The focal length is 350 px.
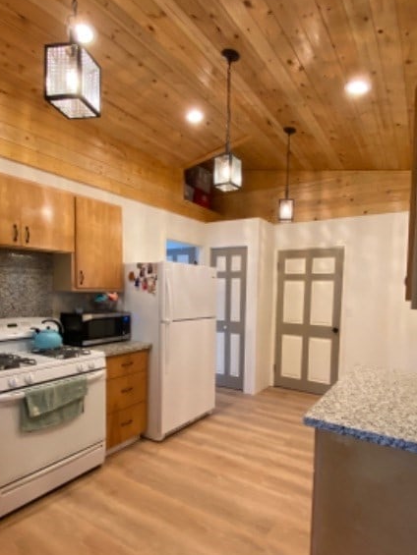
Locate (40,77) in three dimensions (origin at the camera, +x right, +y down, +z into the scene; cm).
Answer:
(-123, -146, 283)

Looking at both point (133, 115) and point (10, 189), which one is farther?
point (133, 115)

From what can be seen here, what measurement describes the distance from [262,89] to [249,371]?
3211 millimetres

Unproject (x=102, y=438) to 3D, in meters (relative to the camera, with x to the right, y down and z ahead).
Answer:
(-0.82, 1.28, 2.69)

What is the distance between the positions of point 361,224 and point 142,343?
9.83 feet

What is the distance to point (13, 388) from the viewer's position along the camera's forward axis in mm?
2139

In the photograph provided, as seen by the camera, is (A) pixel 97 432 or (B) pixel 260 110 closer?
(A) pixel 97 432

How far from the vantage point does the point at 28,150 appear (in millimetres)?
3000

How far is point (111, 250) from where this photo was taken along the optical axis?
11.0 ft

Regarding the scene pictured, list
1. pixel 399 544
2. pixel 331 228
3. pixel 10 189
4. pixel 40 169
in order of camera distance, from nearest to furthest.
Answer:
1. pixel 399 544
2. pixel 10 189
3. pixel 40 169
4. pixel 331 228

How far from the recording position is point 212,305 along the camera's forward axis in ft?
12.2

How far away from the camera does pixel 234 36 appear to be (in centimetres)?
239

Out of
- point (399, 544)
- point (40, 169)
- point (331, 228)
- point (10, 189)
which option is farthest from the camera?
point (331, 228)

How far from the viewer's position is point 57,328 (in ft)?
9.88

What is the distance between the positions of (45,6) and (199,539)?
323cm

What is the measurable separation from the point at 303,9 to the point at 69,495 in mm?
3338

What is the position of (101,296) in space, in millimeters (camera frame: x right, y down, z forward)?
(-1014, 199, 3422)

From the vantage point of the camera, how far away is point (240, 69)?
2.72 m

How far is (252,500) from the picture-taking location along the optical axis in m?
2.22

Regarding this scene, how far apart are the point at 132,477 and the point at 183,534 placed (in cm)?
74

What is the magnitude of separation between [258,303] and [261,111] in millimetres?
2251

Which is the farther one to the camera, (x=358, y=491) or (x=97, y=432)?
(x=97, y=432)

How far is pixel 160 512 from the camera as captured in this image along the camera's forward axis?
213 cm
